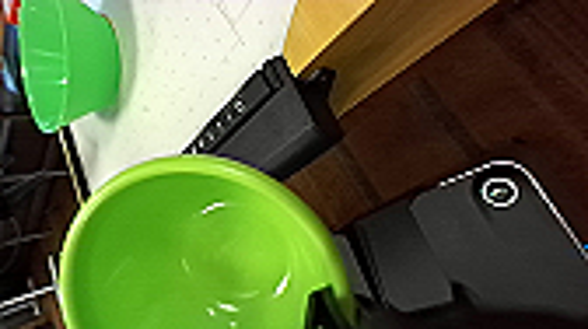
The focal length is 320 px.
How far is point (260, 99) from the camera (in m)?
0.24
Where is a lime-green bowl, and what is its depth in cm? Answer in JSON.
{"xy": [201, 250], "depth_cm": 15.9}
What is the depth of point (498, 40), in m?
0.79
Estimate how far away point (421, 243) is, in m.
0.70
